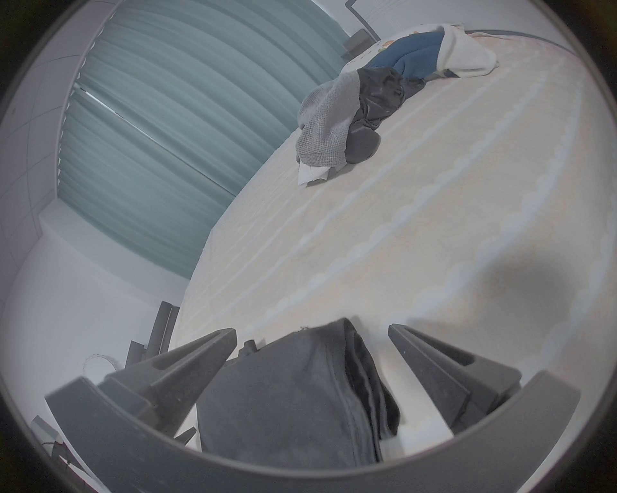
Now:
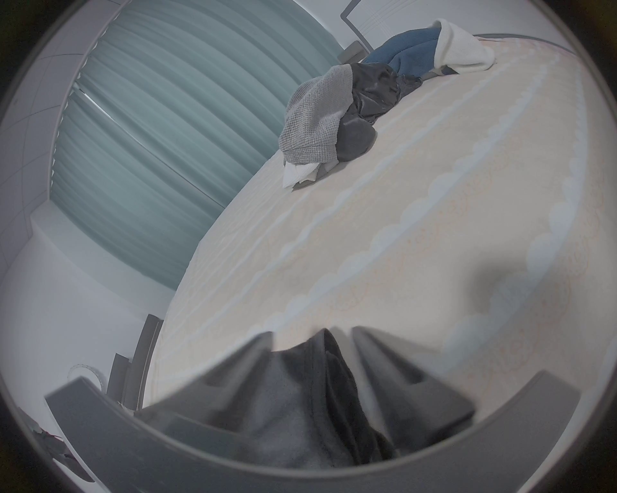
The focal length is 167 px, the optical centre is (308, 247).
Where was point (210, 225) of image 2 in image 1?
[220, 213]
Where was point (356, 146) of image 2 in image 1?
[362, 151]
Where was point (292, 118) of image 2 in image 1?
[307, 127]
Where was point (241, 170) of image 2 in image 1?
[249, 158]
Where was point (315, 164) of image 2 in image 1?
[327, 167]
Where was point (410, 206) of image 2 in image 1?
[400, 210]
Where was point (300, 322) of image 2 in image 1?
[320, 292]
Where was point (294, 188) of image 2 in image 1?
[308, 184]
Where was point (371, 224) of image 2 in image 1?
[371, 222]
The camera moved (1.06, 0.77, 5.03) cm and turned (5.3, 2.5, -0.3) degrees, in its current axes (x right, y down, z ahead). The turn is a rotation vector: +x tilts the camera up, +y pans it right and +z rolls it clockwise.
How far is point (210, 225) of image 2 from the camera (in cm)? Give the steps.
In image 1: (220, 213)
Lens distortion: too large to triangulate
Depth ≈ 153.1 cm
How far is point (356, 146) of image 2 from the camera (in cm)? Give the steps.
In image 1: (362, 151)
Lens distortion: too large to triangulate
Depth ≈ 19.2 cm
